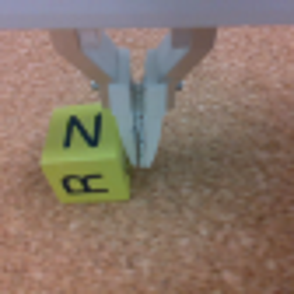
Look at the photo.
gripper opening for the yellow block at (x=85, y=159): 38 mm
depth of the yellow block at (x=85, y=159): 170 mm
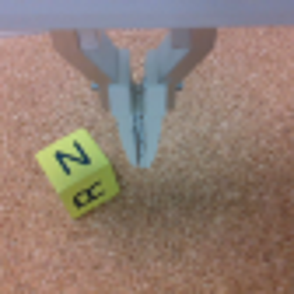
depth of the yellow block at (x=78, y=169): 211 mm
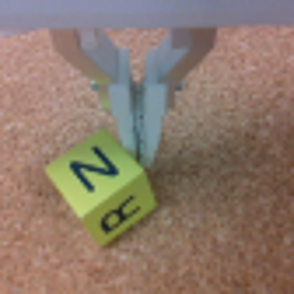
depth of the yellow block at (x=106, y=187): 155 mm
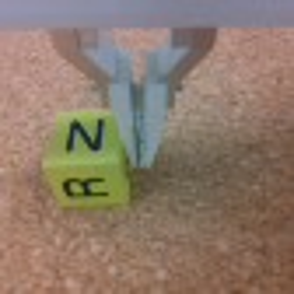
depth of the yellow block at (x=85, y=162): 171 mm
